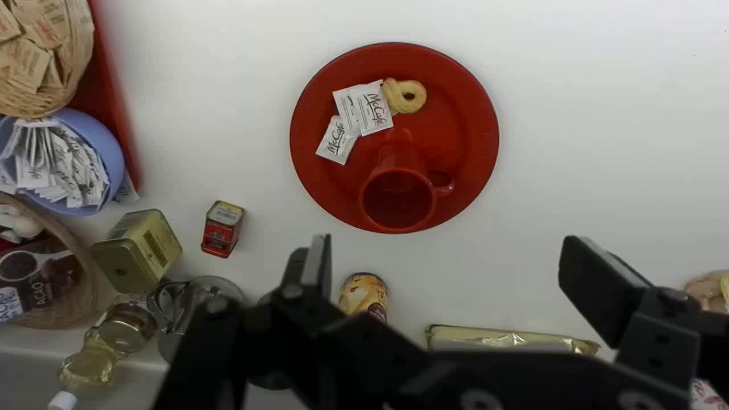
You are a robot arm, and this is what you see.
Which lies at the greater depth: the spot at (372, 295) or the red plate at (478, 136)?
=> spot at (372, 295)
How far do you reckon the spot at (194, 152) is from the red plate at (478, 136) in cm?
=> 36.3
I need the actual distance from the mug at (398, 194) to the spot at (209, 272), not the on-screen one. Measure in cm.
=> 34.8
Compare the depth of the spot at (194, 152) and the spot at (705, 74); which is closer to the camera?
=> spot at (705, 74)
